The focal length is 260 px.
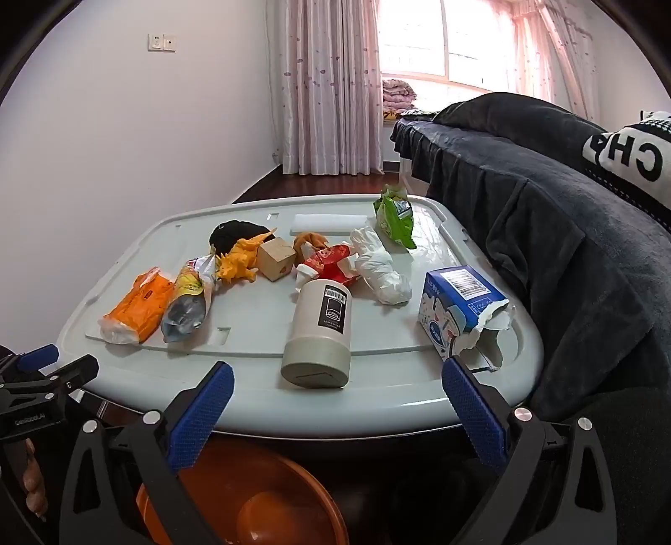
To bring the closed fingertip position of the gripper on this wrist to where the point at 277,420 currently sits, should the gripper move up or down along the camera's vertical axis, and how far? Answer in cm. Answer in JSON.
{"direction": "down", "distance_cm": 6.1}

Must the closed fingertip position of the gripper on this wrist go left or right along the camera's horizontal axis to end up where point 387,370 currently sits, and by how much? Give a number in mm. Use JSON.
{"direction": "right", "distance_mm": 40}

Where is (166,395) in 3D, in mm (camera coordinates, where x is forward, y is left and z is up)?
(179, 154, -94)

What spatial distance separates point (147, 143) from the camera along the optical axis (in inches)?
24.45

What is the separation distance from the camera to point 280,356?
22.3 cm

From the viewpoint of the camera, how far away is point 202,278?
24.0 cm

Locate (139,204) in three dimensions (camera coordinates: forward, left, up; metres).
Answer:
(0.664, 0.690, 0.301)

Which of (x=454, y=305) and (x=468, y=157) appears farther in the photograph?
(x=468, y=157)

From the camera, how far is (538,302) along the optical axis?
0.714ft

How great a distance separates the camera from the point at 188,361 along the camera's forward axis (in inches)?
8.50

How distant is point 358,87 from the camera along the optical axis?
1.496 m

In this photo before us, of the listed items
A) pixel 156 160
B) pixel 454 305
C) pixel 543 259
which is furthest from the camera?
pixel 156 160

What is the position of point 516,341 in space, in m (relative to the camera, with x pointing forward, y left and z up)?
(0.213, -0.180, -0.052)

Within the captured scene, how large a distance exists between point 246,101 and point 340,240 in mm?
1556

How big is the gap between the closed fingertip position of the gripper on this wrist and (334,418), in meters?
0.073

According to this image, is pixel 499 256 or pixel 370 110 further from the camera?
pixel 370 110

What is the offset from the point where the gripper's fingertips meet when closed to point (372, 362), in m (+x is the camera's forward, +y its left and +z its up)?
(0.085, -0.028, -0.025)

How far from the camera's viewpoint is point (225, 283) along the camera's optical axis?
312 mm

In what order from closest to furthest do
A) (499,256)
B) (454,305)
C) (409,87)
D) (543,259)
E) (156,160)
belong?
1. (454,305)
2. (543,259)
3. (499,256)
4. (156,160)
5. (409,87)

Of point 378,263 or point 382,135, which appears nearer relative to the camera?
point 378,263

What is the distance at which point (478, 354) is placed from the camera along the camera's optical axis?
7.72 inches

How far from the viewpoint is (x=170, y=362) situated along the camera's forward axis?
213 millimetres

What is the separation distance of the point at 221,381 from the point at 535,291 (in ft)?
0.978

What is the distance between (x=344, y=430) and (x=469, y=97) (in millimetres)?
3113

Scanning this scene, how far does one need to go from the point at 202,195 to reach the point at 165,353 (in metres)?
1.086

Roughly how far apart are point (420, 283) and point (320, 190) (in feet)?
5.245

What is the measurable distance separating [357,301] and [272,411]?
0.145 metres
